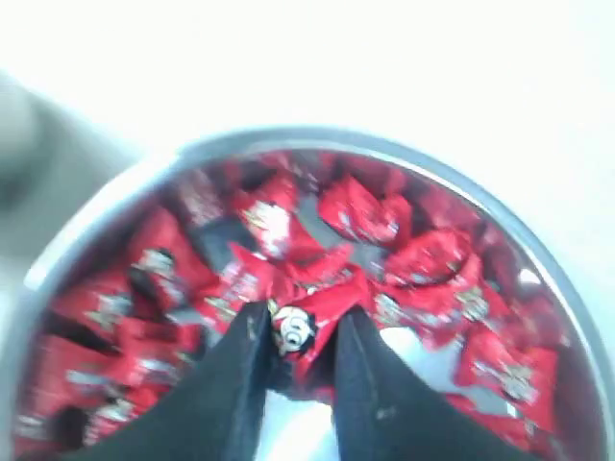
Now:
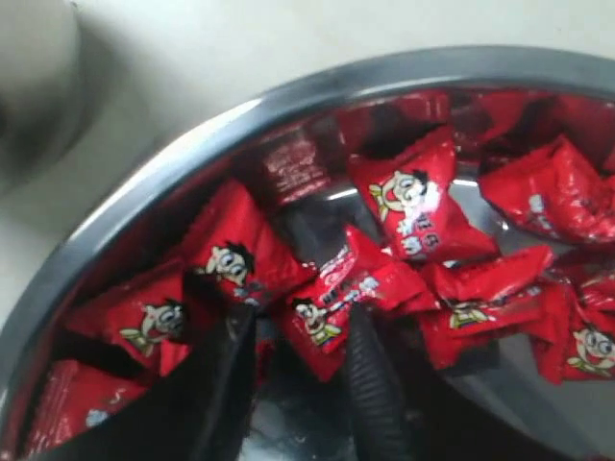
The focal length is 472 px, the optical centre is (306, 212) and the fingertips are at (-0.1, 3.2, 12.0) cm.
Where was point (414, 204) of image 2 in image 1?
[272, 223]
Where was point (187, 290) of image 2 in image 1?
[130, 285]
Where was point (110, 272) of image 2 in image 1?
[78, 271]
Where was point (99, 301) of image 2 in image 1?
[72, 291]
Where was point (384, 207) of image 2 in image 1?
[255, 226]
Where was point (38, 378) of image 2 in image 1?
[36, 347]
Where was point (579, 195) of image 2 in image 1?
[366, 212]
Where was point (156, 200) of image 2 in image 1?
[110, 218]
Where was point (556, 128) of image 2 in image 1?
[349, 172]
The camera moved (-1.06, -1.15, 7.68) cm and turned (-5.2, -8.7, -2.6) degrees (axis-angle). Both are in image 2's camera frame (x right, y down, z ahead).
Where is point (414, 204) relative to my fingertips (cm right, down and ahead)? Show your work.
Match in image 1: (272, 223)
Lens distortion: small
Without the rotation = (272, 223) rotated by (5.2, 8.7, 2.6) degrees = (344, 180)
Disparity in x = 344 - 414 = -70 px
Pixels from centre = 344 - 306 = 38 px
Depth = (focal length * move right - pixels from centre * move ahead) / disparity = (472 * (-1.06) - 38 * 7.68) / (-70) = (-500.32 - 291.84) / (-70) = -792.16 / (-70) = 11.3 cm
Right of the camera = (x - centre x) * depth / focal length = (414 - 306) * 11.3 / 472 = 2.6 cm
Down from the camera = (y - centre y) * depth / focal length = (204 - 212) * 11.3 / 472 = -0.2 cm
Offset = (right, down, depth) - fingertips = (2.6, -0.2, 11.3) - (-0.1, 3.2, 12.0) = (2.7, -3.4, -0.7) cm
Would the fingertips close on that exact spot? no
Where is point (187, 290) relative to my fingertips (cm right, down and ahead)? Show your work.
Match in image 1: (130, 285)
Lens distortion: small
Without the rotation = (130, 285) rotated by (5.2, 8.7, 2.6) degrees = (207, 233)
Disparity in y = 233 - 290 = -57 px
Pixels from centre = 233 - 212 = 21 px
Depth = (focal length * move down - pixels from centre * move ahead) / disparity = (472 * (-1.15) - 21 * 7.68) / (-57) = (-542.8 - 161.28) / (-57) = -704.08 / (-57) = 12.4 cm
Right of the camera = (x - centre x) * depth / focal length = (187 - 306) * 12.4 / 472 = -3.1 cm
Down from the camera = (y - centre y) * depth / focal length = (290 - 212) * 12.4 / 472 = 2.0 cm
Offset = (right, down, depth) - fingertips = (-3.1, 2.0, 12.4) - (-0.1, 3.2, 12.0) = (-3.0, -1.2, 0.4) cm
Would the fingertips close on that exact spot? maybe
